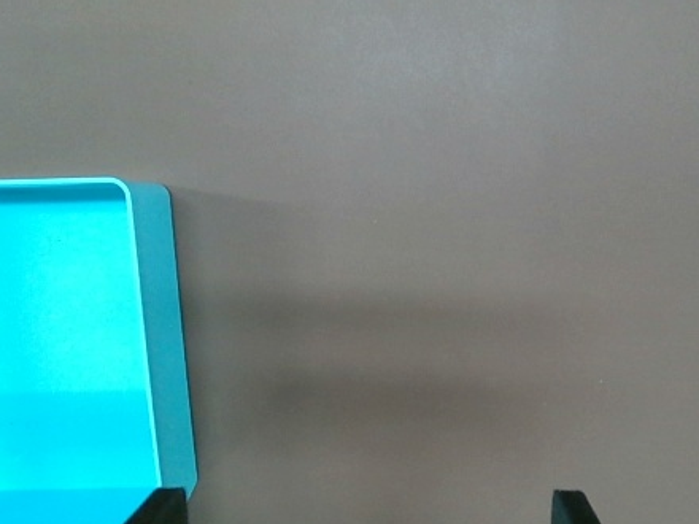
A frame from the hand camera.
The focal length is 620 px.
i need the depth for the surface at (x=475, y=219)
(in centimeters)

The camera is 55.9 centimeters from the surface at (x=475, y=219).

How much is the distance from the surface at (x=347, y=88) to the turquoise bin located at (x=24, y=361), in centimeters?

I get 40.8 centimeters.

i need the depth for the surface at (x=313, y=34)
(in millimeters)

It's roughly 546 millimeters from the lens.

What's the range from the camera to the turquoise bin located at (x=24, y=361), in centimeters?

About 62.7 centimeters.

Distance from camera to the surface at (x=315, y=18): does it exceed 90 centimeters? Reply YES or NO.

NO.

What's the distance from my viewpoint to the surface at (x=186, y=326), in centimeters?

Close to 60.5 centimeters.

